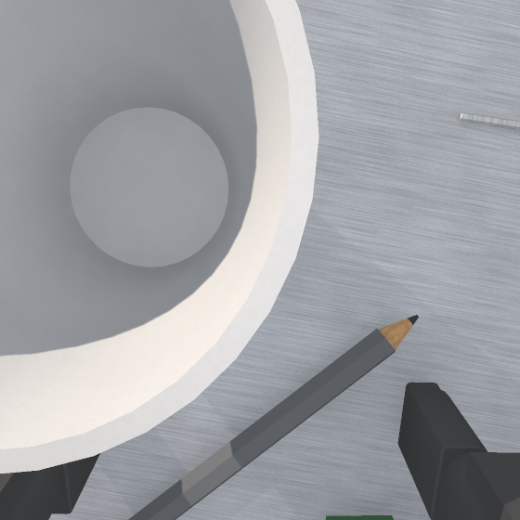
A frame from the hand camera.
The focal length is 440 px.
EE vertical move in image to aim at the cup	up
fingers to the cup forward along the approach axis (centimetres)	1.4
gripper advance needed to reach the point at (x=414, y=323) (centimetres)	1.1
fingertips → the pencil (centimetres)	0.9
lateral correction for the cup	left
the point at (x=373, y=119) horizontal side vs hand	right
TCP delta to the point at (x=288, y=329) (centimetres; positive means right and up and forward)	[+1.1, +2.4, +1.0]
